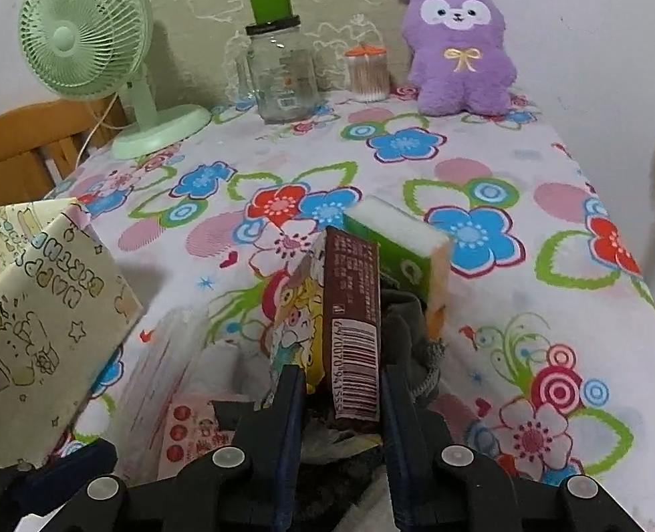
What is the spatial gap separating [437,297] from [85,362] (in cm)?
20.7

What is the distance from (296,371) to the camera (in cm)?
11.0

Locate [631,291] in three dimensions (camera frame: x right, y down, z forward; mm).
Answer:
(195, 15, 212)

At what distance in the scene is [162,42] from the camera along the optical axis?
23.72 inches

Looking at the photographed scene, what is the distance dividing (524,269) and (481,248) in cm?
3.4

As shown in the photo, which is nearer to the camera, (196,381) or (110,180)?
(196,381)

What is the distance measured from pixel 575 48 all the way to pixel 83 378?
71.8 cm

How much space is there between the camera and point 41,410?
0.179m

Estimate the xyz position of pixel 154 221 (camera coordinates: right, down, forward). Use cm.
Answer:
(-16.9, -4.4, 37.4)

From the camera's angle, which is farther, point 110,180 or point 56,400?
point 110,180

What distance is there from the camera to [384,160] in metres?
0.388

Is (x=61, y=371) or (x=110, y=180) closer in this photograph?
(x=61, y=371)

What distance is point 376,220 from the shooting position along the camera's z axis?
18.4cm

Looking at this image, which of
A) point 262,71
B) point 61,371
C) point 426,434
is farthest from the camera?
point 262,71

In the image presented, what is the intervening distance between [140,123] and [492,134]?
0.506 metres

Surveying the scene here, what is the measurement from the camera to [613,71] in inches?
19.09

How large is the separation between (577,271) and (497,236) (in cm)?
6.4

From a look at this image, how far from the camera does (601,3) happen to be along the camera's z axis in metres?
0.424

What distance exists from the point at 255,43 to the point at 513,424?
500 mm

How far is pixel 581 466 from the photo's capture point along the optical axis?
5.60 inches

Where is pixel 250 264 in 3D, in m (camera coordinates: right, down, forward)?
(-0.055, -0.001, 0.294)

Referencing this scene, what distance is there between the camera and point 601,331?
0.195 meters

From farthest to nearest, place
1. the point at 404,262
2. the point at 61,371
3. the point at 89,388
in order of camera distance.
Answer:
the point at 89,388 > the point at 61,371 > the point at 404,262
